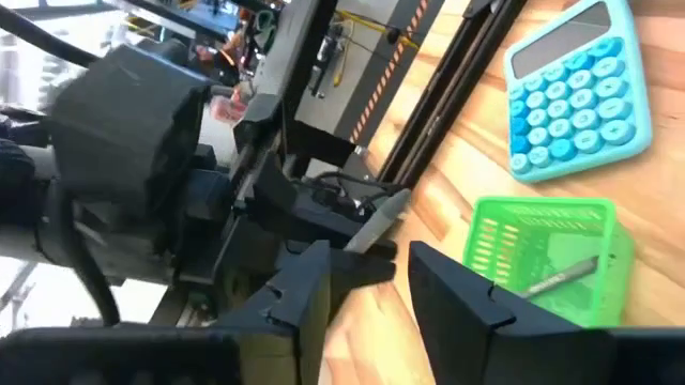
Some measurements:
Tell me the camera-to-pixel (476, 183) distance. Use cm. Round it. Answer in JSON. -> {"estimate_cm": 40}
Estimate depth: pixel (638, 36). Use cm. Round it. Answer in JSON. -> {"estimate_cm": 29}
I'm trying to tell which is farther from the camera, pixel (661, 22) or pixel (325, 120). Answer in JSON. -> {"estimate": "pixel (325, 120)"}
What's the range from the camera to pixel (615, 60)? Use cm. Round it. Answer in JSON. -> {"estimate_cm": 27}
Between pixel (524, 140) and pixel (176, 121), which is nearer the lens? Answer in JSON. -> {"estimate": "pixel (176, 121)"}
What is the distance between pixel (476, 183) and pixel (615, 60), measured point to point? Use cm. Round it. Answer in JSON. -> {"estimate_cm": 17}
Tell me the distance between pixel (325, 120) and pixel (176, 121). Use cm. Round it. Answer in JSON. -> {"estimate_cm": 326}
